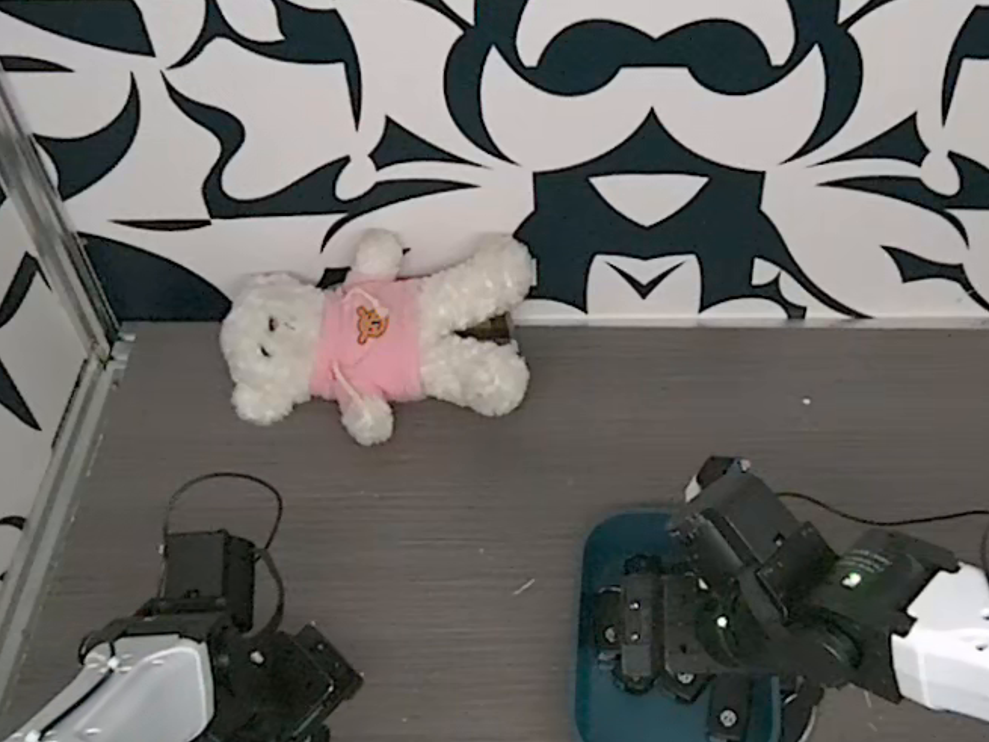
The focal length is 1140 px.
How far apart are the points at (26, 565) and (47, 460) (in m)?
0.133
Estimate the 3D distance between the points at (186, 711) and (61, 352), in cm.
73.8
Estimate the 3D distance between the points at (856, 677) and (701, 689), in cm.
36.6
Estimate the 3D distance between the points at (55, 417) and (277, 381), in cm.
26.9
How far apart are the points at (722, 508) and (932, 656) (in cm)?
14.0
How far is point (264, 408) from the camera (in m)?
1.127
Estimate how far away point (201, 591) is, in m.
0.745
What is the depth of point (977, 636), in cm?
55.2
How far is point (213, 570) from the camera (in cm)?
75.3
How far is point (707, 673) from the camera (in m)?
0.750
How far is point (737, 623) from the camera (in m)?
0.698
